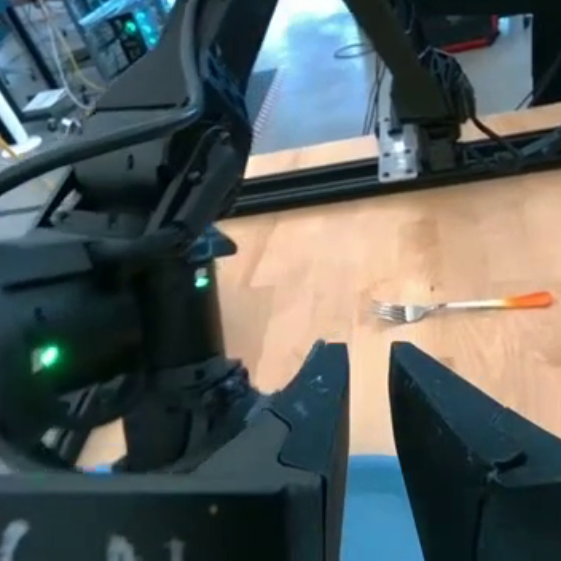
Q1. Measure the gap from the fingertips to the orange-handled fork. [inches]
A1. The fingertips are 16.0 inches from the orange-handled fork.

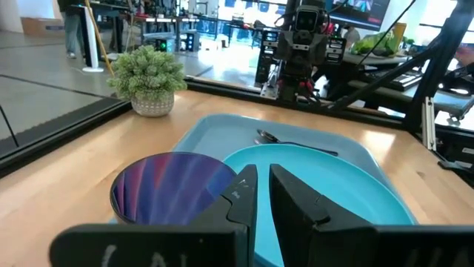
Q2. Measure the gap from the fingertips to the plate at (329, 174). [inches]
A2. The fingertips are 12.6 inches from the plate at (329, 174).

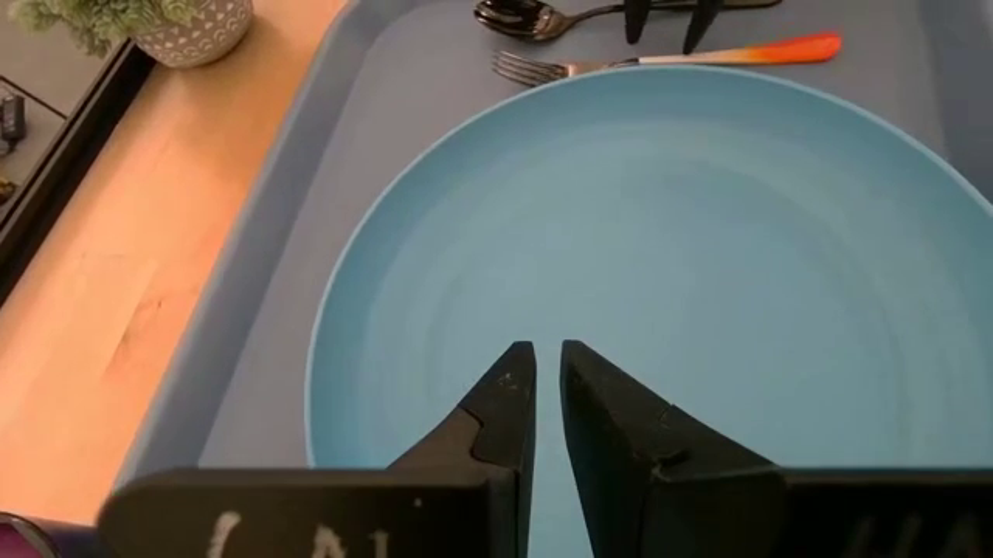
Q3. Measure the gap from the fingertips to the orange-handled fork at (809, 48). [inches]
A3. The fingertips are 9.3 inches from the orange-handled fork.

